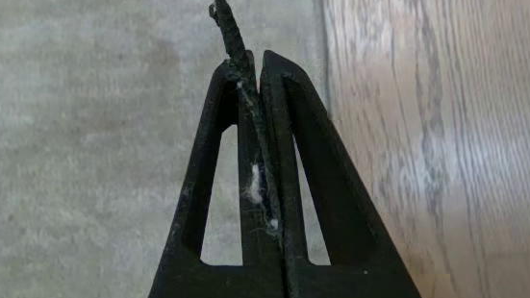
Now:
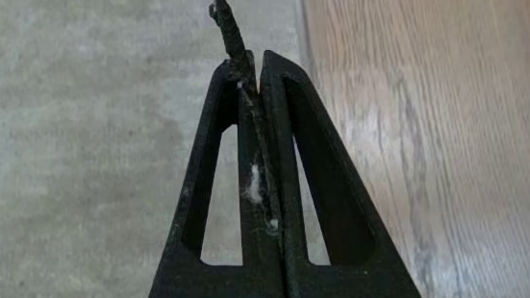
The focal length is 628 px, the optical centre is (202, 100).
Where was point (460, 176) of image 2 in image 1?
[478, 102]
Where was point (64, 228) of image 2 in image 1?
[53, 159]
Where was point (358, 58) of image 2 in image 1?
out of view
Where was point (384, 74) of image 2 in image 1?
out of view
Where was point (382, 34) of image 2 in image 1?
out of view
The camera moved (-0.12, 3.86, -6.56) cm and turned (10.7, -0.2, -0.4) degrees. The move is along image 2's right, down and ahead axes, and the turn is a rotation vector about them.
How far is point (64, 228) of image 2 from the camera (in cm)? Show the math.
Same point in image 1: (53, 159)
Lens distortion: small
Without the rotation = (53, 159) rotated by (-10.7, 0.2, 0.4) degrees = (49, 280)
Shift in y = 280 - 228 = 52 px
Pixels from centre = 280 - 100 = 180 px
Depth = (focal length * move down - pixels from centre * move ahead) / shift = (628 * 3.86 - 180 * (-6.56)) / 52 = (2424.08 - (-1180.8)) / 52 = 3604.88 / 52 = 69.3 cm
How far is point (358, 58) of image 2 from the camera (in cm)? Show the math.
Same point in image 1: out of view, so can't triangulate
Depth: about 76.4 cm
